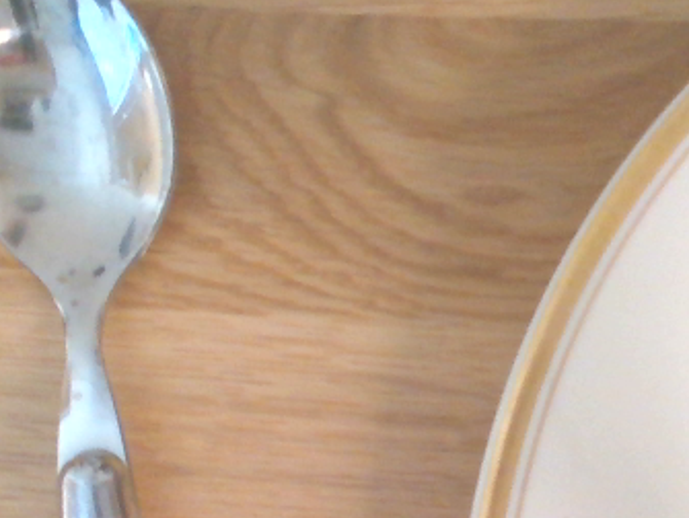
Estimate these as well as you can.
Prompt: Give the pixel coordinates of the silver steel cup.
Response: I can't spot any silver steel cup.

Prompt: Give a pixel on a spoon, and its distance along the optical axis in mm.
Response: (68, 157), 190 millimetres

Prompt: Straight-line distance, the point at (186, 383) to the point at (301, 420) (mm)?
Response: 20 millimetres

